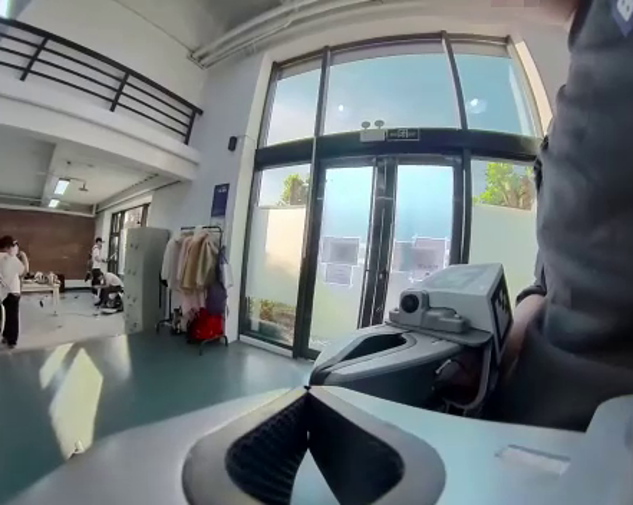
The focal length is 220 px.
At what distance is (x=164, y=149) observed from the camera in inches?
95.21

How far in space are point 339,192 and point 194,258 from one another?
1.75 m

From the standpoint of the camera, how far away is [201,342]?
7.048 ft

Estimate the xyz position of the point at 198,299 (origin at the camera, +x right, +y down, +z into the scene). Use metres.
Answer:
(-1.399, 0.530, 2.326)

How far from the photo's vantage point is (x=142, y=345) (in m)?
1.96

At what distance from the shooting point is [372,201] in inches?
87.18

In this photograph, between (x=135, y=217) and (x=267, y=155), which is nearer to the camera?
(x=267, y=155)

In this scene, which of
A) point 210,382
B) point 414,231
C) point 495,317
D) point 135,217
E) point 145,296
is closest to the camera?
point 495,317

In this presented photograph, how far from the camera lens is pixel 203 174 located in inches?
111.83

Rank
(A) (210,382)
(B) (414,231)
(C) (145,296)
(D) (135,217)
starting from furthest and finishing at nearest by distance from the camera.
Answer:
(D) (135,217) > (C) (145,296) > (B) (414,231) > (A) (210,382)

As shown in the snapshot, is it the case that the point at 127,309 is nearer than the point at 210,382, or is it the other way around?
the point at 210,382

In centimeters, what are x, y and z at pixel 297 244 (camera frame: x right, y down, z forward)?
(-21.7, -9.5, 253.2)

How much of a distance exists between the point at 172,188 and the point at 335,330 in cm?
330.9

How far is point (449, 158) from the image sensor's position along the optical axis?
6.437 ft

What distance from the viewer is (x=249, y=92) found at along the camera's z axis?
266.9 cm

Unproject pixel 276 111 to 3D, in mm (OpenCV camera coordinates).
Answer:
(-535, -1993, 2788)

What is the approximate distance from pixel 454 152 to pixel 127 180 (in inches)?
205.16

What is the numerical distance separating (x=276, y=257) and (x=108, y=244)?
18.870ft

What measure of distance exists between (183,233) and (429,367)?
121.48 inches

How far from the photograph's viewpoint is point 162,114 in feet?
7.79

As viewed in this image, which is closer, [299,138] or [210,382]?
[210,382]

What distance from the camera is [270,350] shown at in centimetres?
245.6

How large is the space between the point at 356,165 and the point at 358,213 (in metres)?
0.55
